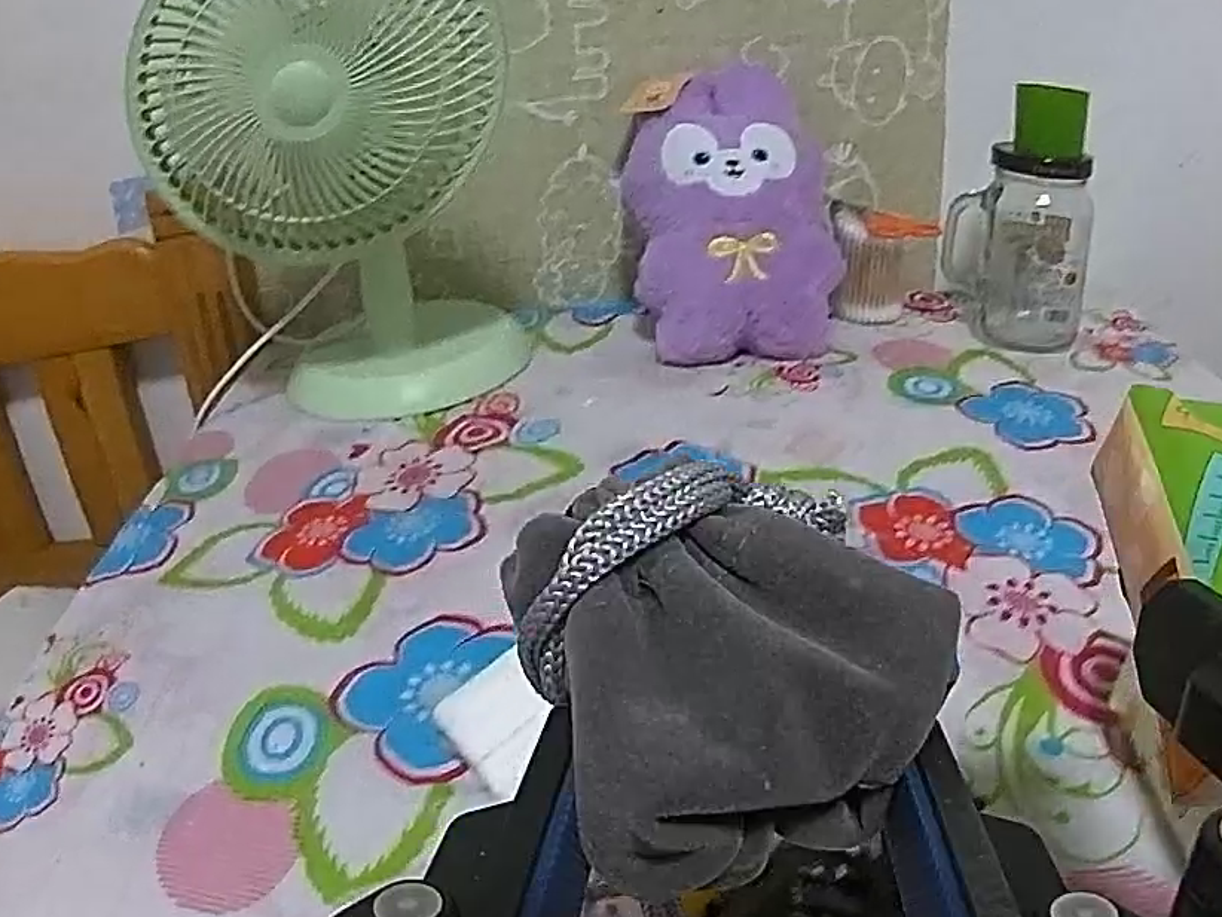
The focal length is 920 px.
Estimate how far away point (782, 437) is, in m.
0.510
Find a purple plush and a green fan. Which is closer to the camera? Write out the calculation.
Purple plush: pixel (723, 182), depth ≈ 57.9 cm
Green fan: pixel (318, 54), depth ≈ 38.7 cm
Compare the depths: 38.7 < 57.9
Closer to the camera: green fan
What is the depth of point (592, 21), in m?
0.605
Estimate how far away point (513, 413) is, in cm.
54.3
